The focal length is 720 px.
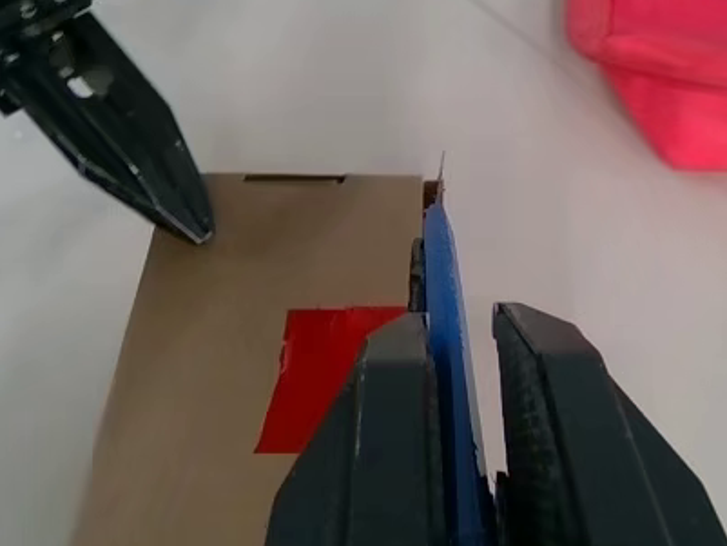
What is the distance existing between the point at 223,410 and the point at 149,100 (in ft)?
0.324

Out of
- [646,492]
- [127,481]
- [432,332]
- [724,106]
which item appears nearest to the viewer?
[646,492]

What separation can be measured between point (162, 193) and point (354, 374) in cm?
15.9

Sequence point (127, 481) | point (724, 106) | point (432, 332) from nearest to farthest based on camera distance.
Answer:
point (432, 332) < point (127, 481) < point (724, 106)

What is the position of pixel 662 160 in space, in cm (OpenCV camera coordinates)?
(14.0, -5.3, 32.4)

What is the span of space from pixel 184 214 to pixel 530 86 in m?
0.206

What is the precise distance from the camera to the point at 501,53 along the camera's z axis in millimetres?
370

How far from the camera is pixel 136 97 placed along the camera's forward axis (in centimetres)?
22.4

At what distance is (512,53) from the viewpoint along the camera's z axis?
1.214ft

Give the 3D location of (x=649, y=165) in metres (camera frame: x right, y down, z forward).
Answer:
(0.134, -0.050, 0.323)

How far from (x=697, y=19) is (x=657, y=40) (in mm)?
36

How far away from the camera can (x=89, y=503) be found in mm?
186

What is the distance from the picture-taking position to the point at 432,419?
68mm

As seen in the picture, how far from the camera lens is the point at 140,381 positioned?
0.205 metres

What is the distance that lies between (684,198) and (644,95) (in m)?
0.055

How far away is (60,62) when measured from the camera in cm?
22.4

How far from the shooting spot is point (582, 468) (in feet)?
0.202

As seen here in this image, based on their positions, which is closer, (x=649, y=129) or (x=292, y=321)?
(x=292, y=321)

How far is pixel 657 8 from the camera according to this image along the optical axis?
345mm

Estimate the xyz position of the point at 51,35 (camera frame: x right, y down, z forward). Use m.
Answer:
(-0.090, -0.069, 0.215)

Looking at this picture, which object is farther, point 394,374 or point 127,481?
point 127,481

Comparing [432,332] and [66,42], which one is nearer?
[432,332]

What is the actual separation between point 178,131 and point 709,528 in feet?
0.667
